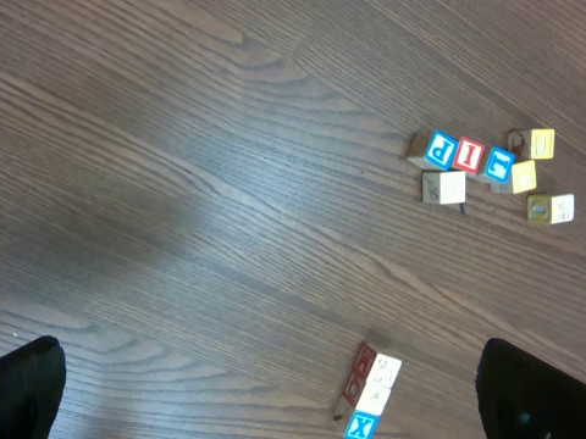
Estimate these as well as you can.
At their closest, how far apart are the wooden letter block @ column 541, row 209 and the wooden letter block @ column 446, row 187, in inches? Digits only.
4
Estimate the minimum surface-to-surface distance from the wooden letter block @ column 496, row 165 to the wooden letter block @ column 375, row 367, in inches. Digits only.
8
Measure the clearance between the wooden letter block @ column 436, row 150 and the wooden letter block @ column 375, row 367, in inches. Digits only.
7
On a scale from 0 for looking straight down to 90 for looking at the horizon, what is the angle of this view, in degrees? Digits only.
20
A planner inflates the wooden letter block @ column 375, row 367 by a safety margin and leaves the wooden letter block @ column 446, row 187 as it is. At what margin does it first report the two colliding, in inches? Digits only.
6
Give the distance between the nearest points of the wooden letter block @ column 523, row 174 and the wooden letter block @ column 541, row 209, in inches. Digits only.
1
